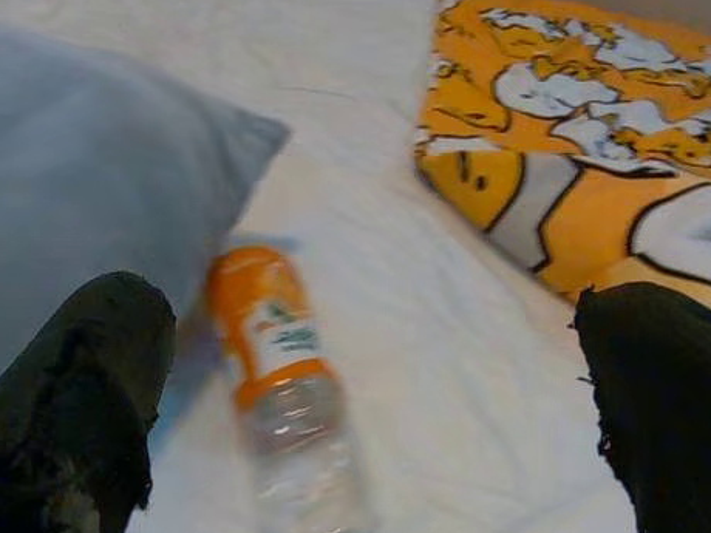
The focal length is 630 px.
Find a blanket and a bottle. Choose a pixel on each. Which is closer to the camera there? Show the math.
Blanket: pixel (614, 147), depth ≈ 64.2 cm
Bottle: pixel (316, 516), depth ≈ 27.3 cm
Depths: 27.3 < 64.2
Closer to the camera: bottle
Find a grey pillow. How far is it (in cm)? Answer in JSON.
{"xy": [13, 166], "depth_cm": 25.1}
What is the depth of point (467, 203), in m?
0.497
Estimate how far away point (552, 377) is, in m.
0.371
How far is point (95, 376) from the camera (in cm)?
7.3
